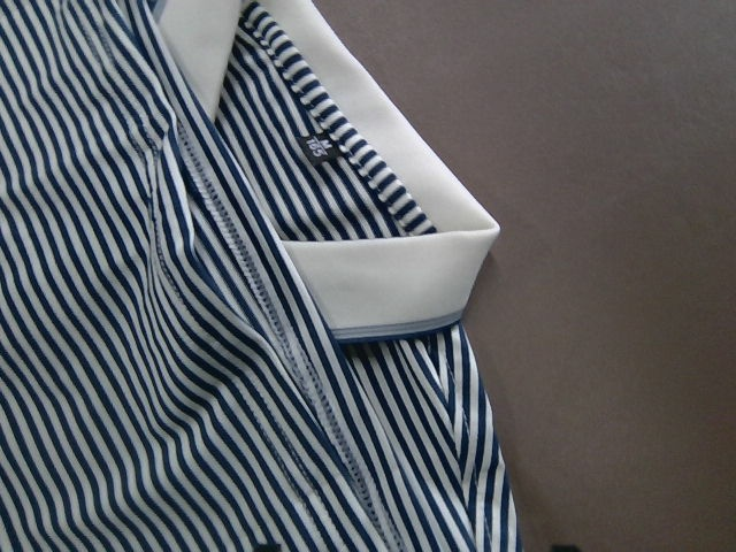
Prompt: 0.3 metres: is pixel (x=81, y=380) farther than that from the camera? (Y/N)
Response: N.

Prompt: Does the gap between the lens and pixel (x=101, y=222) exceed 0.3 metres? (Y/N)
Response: N.

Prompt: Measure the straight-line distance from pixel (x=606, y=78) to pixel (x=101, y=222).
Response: 0.222 metres.

